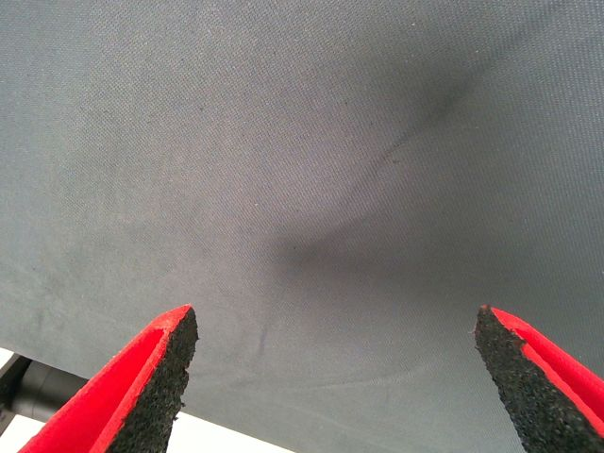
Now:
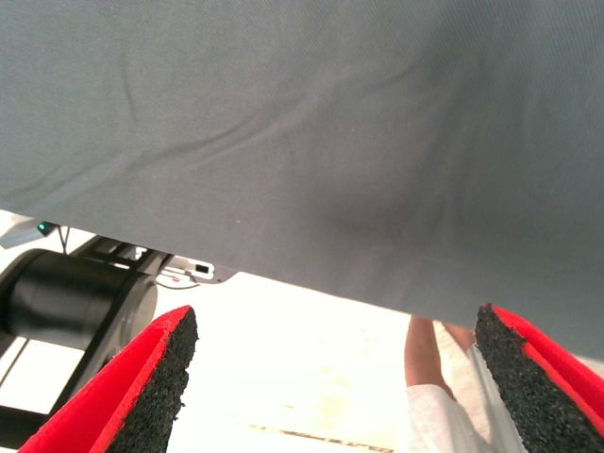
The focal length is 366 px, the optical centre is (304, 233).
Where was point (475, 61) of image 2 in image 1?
hidden
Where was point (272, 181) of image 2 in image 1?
[363, 410]
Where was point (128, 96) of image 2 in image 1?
[263, 342]
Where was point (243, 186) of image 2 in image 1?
[336, 409]
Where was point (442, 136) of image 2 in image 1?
hidden
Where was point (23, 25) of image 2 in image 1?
[194, 288]
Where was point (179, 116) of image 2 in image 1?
[302, 361]
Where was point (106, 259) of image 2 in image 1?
hidden
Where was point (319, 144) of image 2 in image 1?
[413, 397]
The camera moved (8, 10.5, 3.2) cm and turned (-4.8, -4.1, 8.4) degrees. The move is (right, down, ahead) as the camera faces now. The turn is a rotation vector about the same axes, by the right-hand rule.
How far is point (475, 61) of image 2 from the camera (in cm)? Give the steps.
Same point in image 1: hidden, so can't triangulate
Depth by eye ≈ 14.5 cm
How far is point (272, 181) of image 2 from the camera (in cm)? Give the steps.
Same point in image 1: (363, 410)
Lens distortion: small
Without the rotation = (363, 410) rotated by (4.8, 4.1, -8.4) degrees = (410, 364)
Parallax in y = 364 − 181 = 183 px
Pixels from centre = 364 − 233 = 131 px
Depth = (focal length × move down − pixels from centre × move ahead) / parallax = (366 × 10.5 − 131 × 3.2) / 183 = (3843 − 419.2) / 183 = 3423.8 / 183 = 18.7 cm
